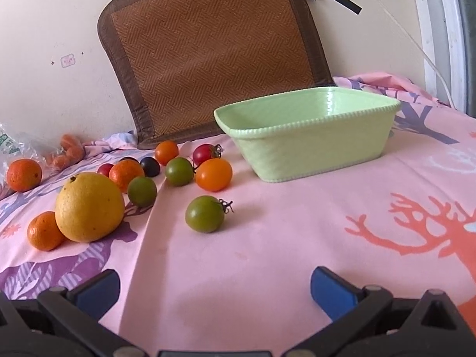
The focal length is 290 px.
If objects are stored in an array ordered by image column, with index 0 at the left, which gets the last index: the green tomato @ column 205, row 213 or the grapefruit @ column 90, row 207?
the green tomato

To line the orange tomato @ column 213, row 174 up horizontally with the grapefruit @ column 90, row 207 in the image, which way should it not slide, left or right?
right

